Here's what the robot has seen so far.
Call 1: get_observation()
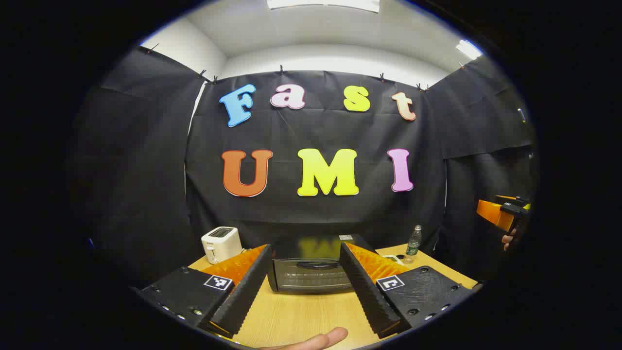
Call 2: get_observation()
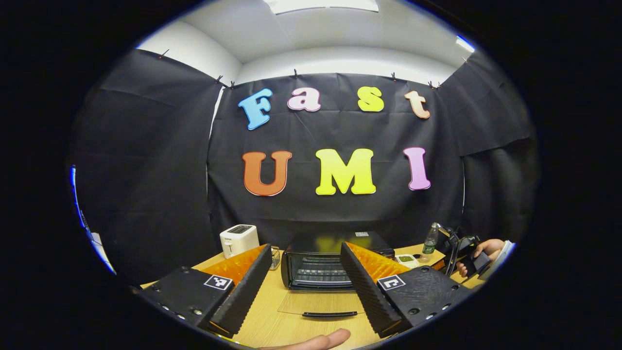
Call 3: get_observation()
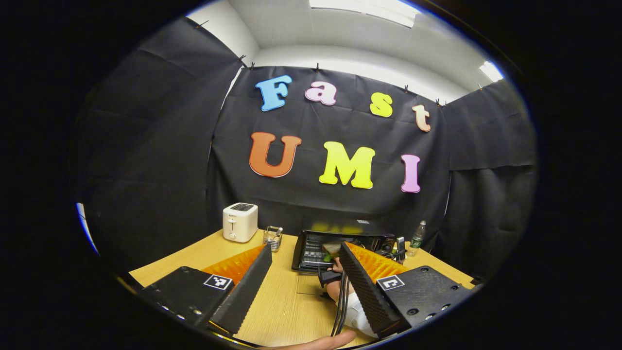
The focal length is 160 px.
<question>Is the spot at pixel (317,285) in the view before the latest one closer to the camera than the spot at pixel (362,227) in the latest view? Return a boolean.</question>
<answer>True</answer>
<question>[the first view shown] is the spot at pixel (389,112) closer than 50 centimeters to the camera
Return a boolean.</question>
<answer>False</answer>
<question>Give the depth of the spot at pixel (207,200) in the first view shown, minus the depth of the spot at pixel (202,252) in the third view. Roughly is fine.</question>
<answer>36 centimeters.</answer>
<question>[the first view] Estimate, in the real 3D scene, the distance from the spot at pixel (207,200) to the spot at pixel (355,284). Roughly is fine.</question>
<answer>92 centimeters.</answer>
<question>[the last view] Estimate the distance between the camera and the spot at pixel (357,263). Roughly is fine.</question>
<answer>10 centimeters.</answer>
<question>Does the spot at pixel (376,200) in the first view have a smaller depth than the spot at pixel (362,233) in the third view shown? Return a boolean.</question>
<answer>False</answer>
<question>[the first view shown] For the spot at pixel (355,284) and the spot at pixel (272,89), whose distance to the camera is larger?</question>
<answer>The spot at pixel (272,89).</answer>
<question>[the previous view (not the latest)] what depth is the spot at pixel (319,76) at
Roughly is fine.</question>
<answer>94 centimeters.</answer>
